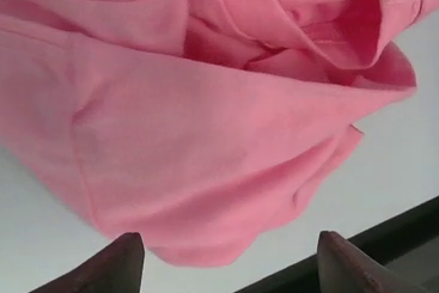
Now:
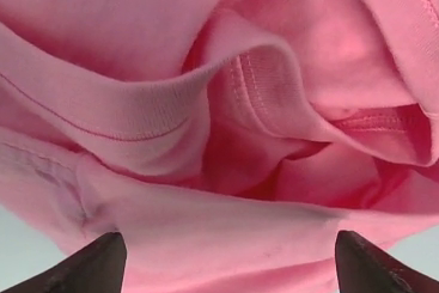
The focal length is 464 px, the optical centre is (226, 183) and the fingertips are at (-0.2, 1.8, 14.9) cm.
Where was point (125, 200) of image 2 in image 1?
[116, 80]
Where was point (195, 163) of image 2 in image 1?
[179, 42]
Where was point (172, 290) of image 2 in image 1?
[158, 205]
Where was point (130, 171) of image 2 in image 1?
[124, 40]
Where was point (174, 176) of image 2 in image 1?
[163, 47]
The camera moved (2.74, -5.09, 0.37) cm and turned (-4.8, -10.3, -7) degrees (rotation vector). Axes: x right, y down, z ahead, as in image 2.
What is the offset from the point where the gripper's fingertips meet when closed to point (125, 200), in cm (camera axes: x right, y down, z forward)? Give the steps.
Same point in image 1: (116, 80)
Lens distortion: small
With the camera's turn undone = (116, 80) rotated by (4.8, 10.3, 7) degrees = (215, 34)
Disparity in y = 34 - 200 = -166 px
Pixels from centre = 34 - 183 = -149 px
Depth = (focal length × move down - pixels from centre × move ahead) / disparity = (464 × (-5.09) - (-149) × 0.37) / (-166) = (-2361.76 - (-55.13)) / (-166) = -2306.63 / (-166) = 13.9 cm
Right of the camera = (x - centre x) × depth / focal length = (125 - 226) × 13.9 / 464 = -3.0 cm
Down from the camera = (y - centre y) × depth / focal length = (200 - 183) × 13.9 / 464 = 0.5 cm
From the fingertips = (right, down, depth) - fingertips = (-3.0, 0.5, 13.9) - (-0.2, 1.8, 14.9) = (-2.8, -1.3, -1.0) cm
Would the fingertips close on that exact spot? maybe
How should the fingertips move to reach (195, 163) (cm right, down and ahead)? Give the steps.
Same point in image 1: (179, 42)
Lens distortion: small
With the camera's turn undone = (179, 42) rotated by (4.8, 10.3, 7) degrees = (283, -2)
Disparity in y = -2 - 163 = -165 px
Pixels from centre = -2 - 183 = -185 px
Depth = (focal length × move down - pixels from centre × move ahead) / disparity = (464 × (-5.09) - (-185) × 0.37) / (-165) = (-2361.76 - (-68.45)) / (-165) = -2293.31 / (-165) = 13.9 cm
Right of the camera = (x - centre x) × depth / focal length = (195 - 226) × 13.9 / 464 = -0.9 cm
Down from the camera = (y - centre y) × depth / focal length = (163 - 183) × 13.9 / 464 = -0.6 cm
From the fingertips = (right, down, depth) - fingertips = (-0.9, -0.6, 13.9) - (-0.2, 1.8, 14.9) = (-0.7, -2.4, -1.0) cm
Would the fingertips close on that exact spot? no
